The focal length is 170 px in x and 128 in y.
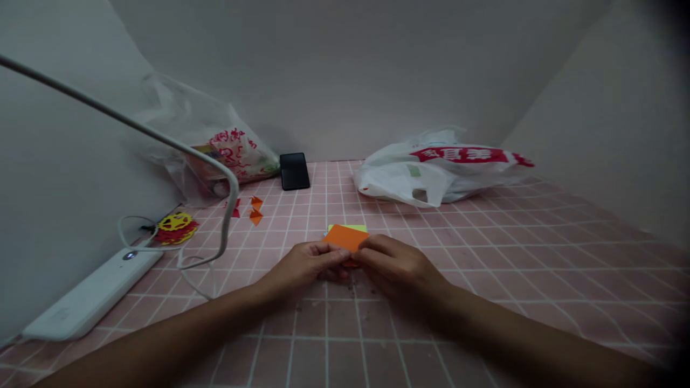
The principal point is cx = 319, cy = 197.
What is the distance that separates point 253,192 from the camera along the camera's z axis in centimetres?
48.1

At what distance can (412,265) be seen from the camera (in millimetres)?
168

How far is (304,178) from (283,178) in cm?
6.2

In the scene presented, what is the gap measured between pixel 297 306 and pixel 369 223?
0.704 feet

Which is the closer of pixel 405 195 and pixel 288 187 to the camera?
pixel 405 195

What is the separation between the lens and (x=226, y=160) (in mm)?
385

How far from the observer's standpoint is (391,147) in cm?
46.9

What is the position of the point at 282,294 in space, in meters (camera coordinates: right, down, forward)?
(-0.041, 0.141, 0.184)

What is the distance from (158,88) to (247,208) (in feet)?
1.226

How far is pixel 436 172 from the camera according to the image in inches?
12.31

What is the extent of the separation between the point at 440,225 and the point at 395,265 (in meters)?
0.222

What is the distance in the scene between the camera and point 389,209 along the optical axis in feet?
1.227

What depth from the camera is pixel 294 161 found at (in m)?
0.509

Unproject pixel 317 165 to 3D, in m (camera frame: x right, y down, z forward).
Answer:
(-0.006, -0.147, 0.579)

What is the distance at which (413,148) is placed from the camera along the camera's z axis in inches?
16.75

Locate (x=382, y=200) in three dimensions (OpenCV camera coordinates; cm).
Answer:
(15.2, 0.9, 39.9)

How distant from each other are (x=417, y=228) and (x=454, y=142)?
0.392 m

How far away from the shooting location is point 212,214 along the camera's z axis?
16.38 inches

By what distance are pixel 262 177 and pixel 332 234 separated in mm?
318
